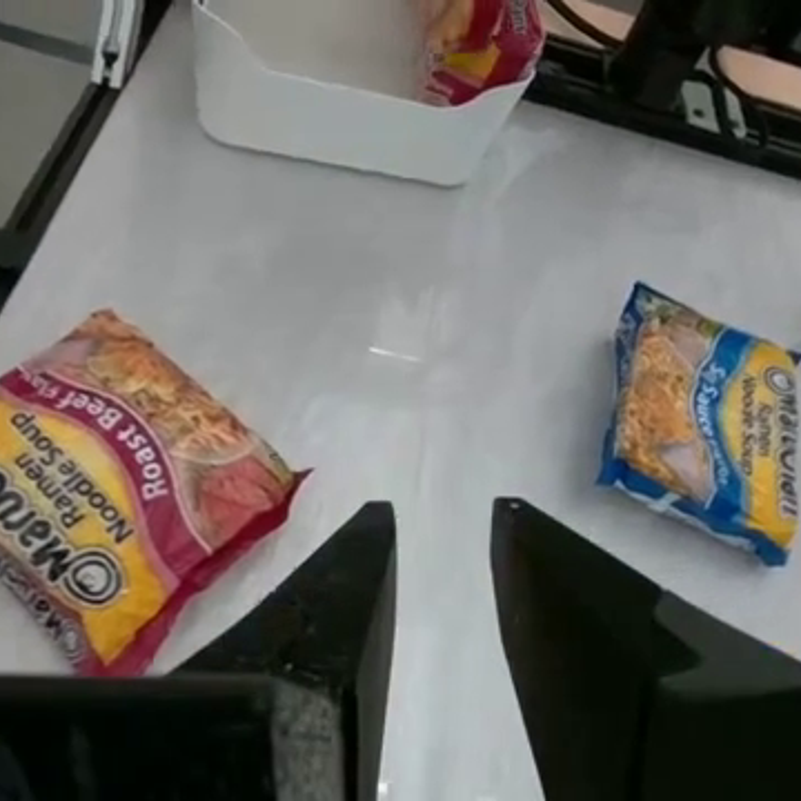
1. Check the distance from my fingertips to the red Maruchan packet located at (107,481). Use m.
0.194
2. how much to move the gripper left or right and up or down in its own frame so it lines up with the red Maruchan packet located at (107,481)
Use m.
left: 0.110, down: 0.066
